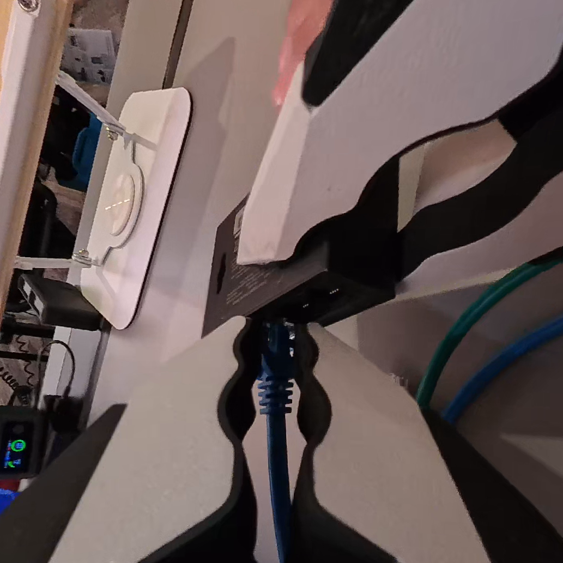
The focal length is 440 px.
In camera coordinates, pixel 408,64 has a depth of 3.1 inches.
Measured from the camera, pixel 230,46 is 15.2 inches away.
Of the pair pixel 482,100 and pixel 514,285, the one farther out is pixel 514,285.
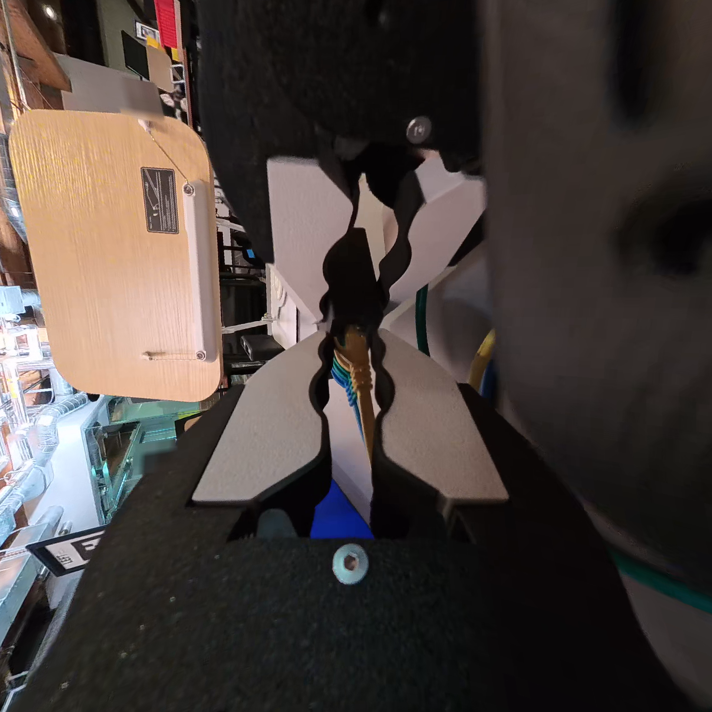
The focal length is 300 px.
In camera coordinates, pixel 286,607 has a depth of 1.7 inches.
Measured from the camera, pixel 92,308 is 15.4 inches away.
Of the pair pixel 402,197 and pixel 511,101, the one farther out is pixel 402,197.
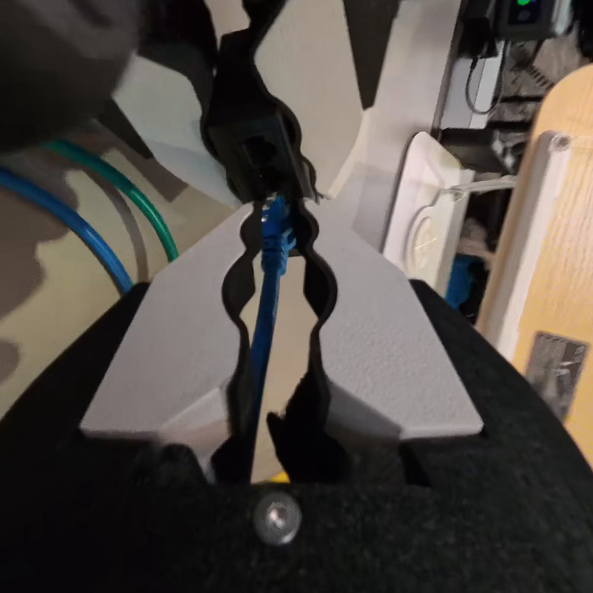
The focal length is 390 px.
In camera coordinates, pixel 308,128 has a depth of 4.8 inches.
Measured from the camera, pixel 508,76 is 94.9 inches away.
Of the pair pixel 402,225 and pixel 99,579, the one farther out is pixel 402,225.
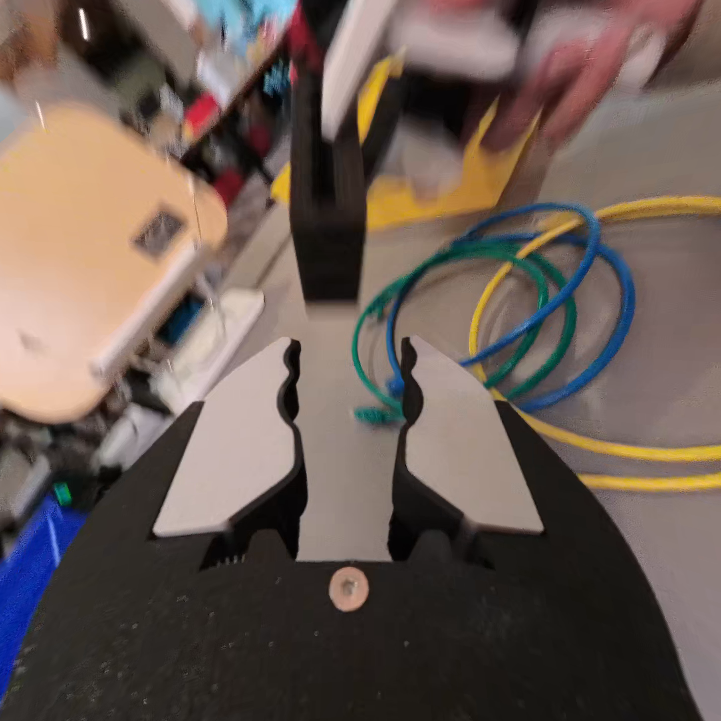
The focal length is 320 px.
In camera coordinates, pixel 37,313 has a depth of 14.0 inches.
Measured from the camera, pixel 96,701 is 1.5 inches away.
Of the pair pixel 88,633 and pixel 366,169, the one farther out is pixel 366,169.
